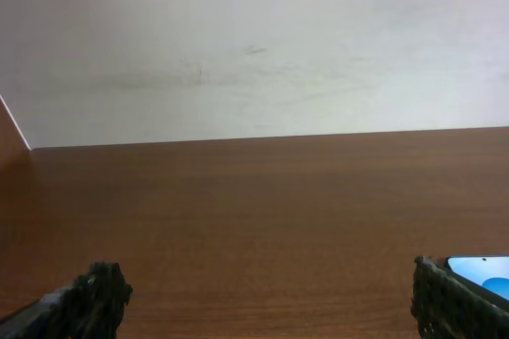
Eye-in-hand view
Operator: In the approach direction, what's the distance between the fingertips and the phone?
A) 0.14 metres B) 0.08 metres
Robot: A
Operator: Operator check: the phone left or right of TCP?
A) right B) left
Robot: A
